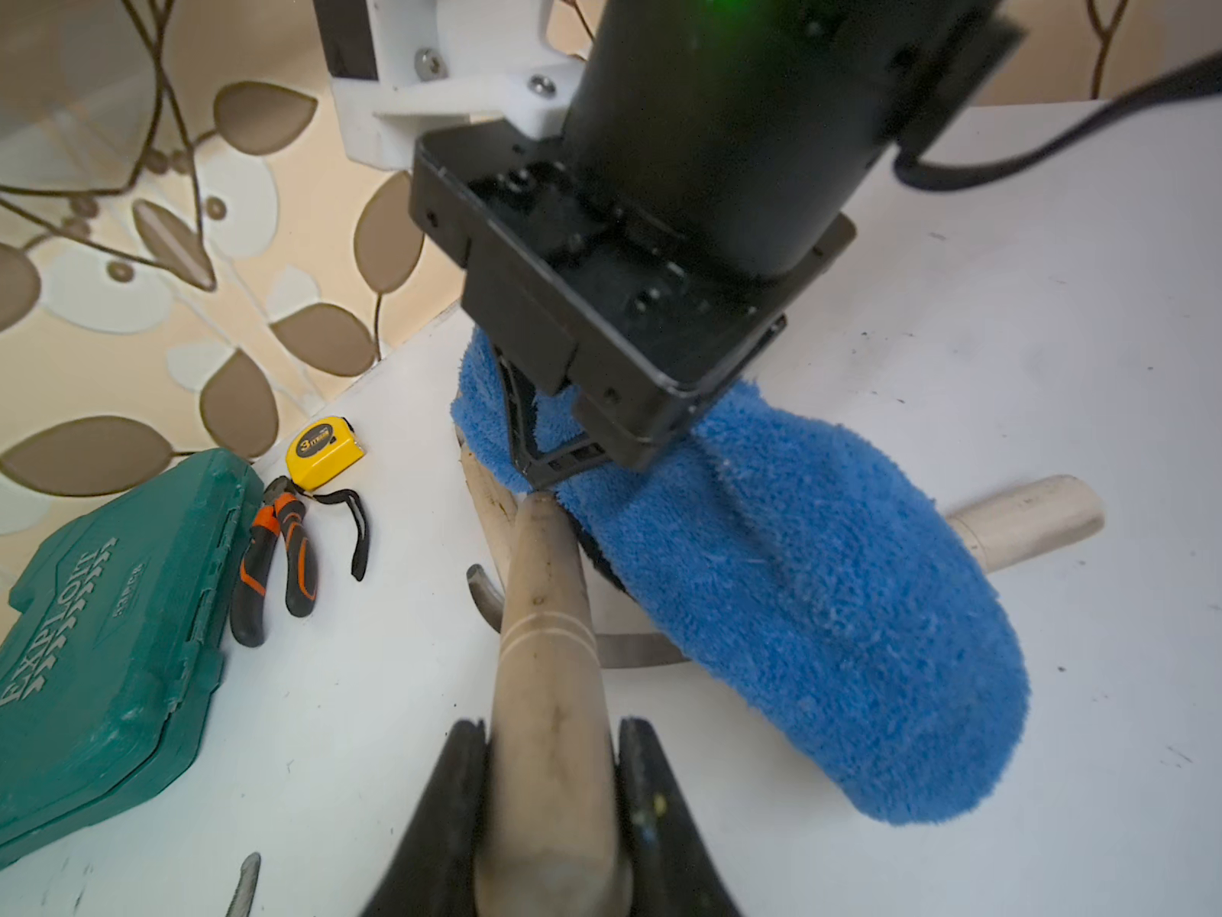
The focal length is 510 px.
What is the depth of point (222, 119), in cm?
42.1
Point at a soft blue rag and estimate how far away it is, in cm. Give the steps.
Pixel: (776, 542)
Endpoints: (728, 684), (920, 492)
Span in the image = √((920 - 728)² + (684 - 492)²) = 272 px
True span ≈ 6.6 cm
Depth = focal length × true span / span in the image = 510 × 6.6 / 272 = 12.4 cm
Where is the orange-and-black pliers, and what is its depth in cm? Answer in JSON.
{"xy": [282, 513], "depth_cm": 39.0}
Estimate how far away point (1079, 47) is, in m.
0.40
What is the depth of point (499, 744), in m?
0.08
